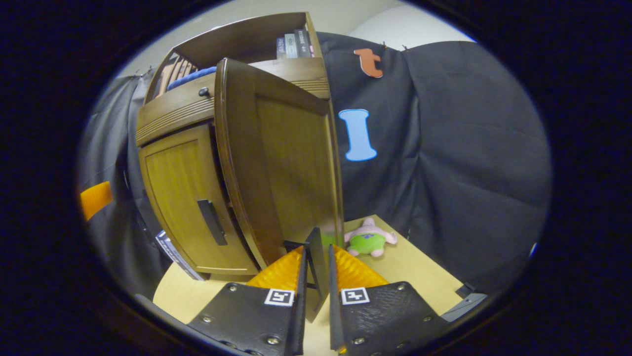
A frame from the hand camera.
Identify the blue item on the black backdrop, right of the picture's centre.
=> It is a blue cutout shaped like a capital letter I.
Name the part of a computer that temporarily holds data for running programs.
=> RAM
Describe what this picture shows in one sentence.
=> A fisheye view from a gripper shows a small wooden cabinet with an open door on a light wood surface, with a pink and green plush toy beside it and black fabric hung behind.
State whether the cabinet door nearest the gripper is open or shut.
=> The door is open.
If I'm looking through this camera, how far away is pixel (x=428, y=163)? Tell me briefly.
=> Pixel (x=428, y=163) appears at a camera distance of 77.9 cm.
